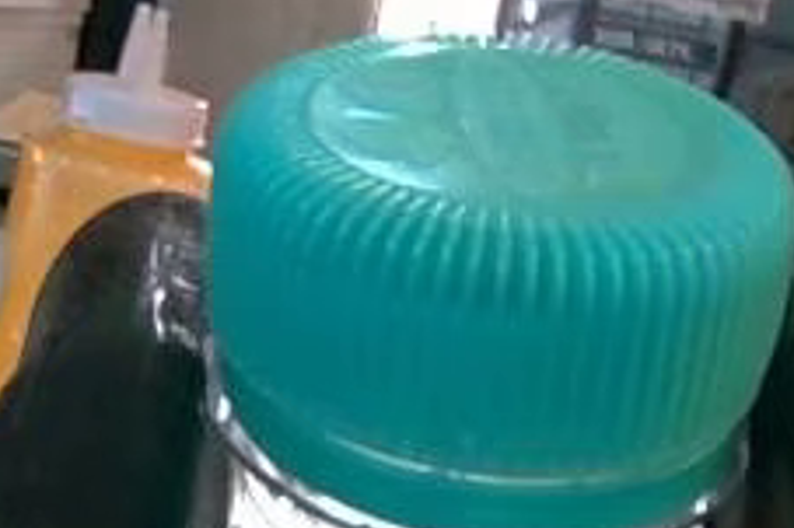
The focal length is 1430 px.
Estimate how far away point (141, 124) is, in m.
0.342
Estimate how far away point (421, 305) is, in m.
0.063
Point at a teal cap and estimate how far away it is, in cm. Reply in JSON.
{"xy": [501, 267], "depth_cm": 6.2}
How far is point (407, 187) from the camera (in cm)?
6.5
